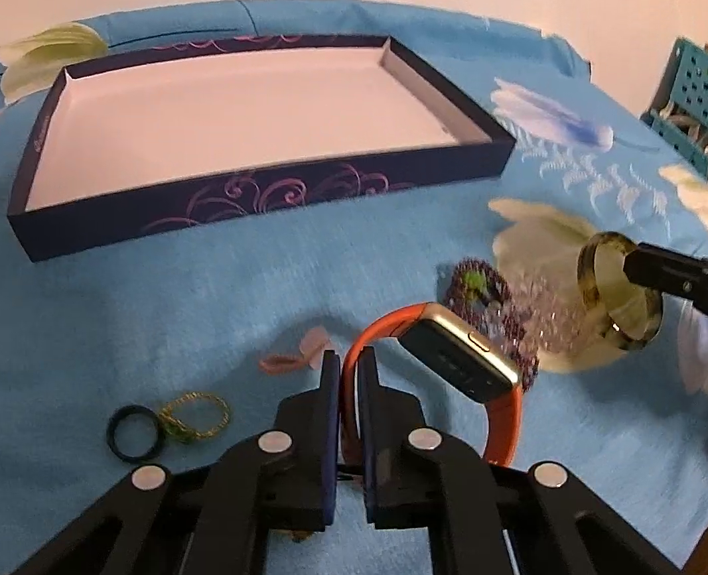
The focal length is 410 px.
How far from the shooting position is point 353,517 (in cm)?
12.5

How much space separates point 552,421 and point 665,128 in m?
0.988

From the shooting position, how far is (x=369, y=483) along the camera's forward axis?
6.9 cm

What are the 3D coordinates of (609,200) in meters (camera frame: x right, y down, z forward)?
(0.206, -0.066, 0.276)

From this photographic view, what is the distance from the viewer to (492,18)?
0.444 metres

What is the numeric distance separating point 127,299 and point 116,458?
0.071m

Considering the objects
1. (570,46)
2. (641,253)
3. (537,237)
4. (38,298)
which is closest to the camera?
(38,298)

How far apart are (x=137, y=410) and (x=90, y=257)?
0.085m

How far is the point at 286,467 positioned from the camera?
0.233 feet

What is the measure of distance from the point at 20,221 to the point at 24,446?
99 mm

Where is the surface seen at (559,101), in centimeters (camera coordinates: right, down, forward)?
(24.0, -21.1, 39.4)

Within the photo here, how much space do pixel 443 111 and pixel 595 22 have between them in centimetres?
51.1

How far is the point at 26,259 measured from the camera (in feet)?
0.516

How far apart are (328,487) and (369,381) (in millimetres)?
36

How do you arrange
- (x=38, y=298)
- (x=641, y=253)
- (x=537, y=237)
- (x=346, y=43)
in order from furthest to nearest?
(x=346, y=43)
(x=537, y=237)
(x=641, y=253)
(x=38, y=298)

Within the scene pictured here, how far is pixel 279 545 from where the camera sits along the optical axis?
0.114 meters

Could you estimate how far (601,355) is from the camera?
18.3cm

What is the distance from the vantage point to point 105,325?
5.89 inches

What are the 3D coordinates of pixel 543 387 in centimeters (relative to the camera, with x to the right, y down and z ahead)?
(8.6, 4.7, 16.8)

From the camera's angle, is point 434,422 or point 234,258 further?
point 234,258

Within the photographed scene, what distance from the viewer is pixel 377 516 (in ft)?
0.213

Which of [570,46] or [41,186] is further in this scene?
[570,46]
